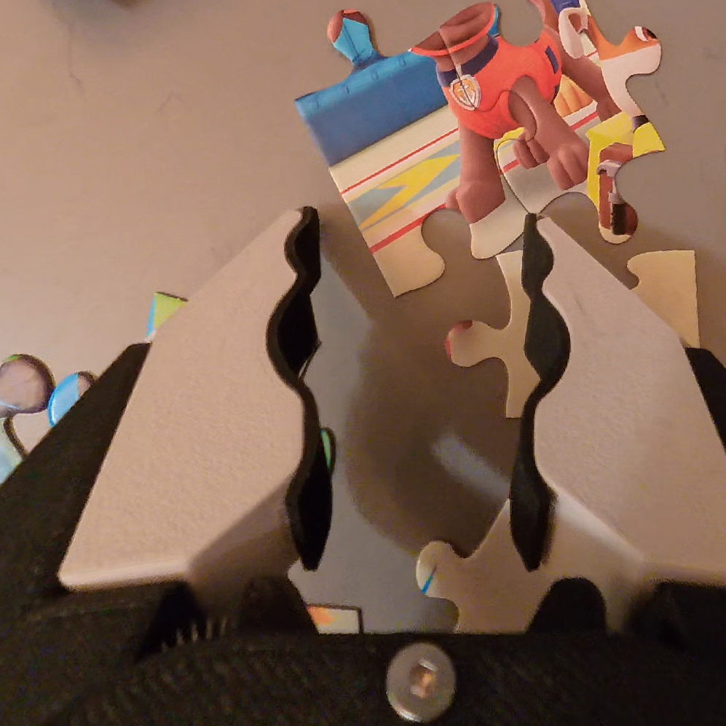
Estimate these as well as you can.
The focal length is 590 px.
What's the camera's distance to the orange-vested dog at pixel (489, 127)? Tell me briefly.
It's roughly 15.1 cm from the lens.

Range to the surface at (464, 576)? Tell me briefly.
Its depth is about 16.3 cm.

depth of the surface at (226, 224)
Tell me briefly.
Depth: 15.4 cm.

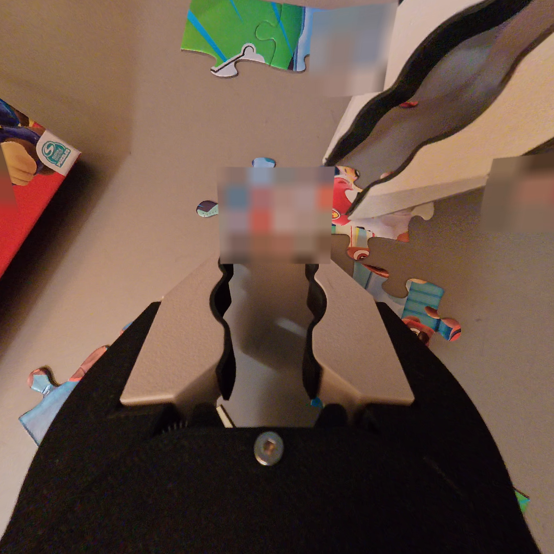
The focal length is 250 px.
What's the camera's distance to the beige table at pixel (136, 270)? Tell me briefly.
It's roughly 15.0 cm from the lens.

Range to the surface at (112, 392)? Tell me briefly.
Its depth is about 6.3 cm.

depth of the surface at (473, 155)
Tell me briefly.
Depth: 8.6 cm.

